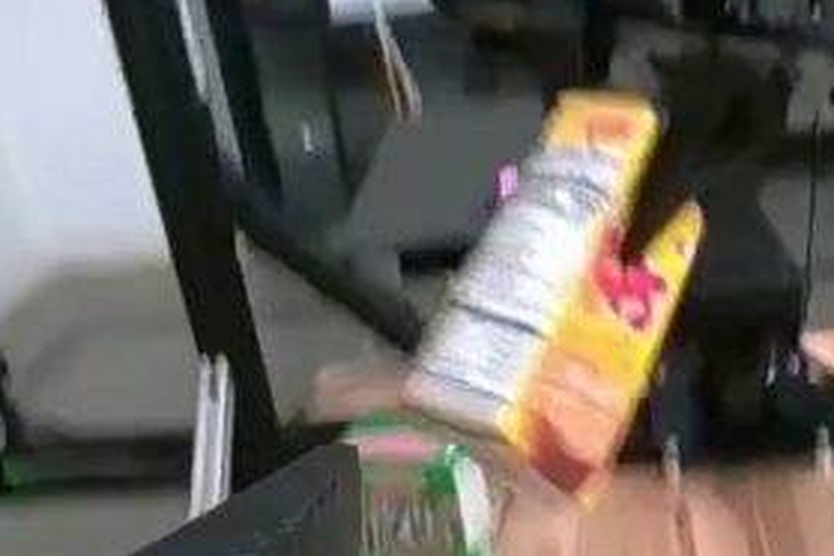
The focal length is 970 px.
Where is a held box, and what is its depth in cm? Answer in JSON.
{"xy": [548, 345], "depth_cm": 30.4}
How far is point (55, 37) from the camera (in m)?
3.283
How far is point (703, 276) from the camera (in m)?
0.638
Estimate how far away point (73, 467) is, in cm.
78.1
